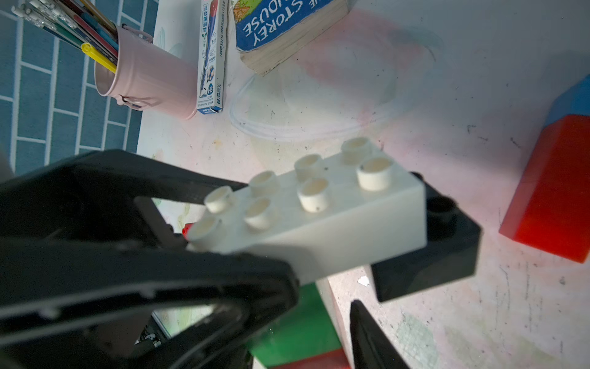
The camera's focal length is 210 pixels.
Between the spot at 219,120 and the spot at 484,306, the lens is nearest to the spot at 484,306.
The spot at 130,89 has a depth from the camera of 0.291 m.
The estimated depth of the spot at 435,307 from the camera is 0.186 m.
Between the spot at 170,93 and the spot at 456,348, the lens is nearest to the spot at 456,348.
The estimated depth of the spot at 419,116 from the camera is 0.194 m.
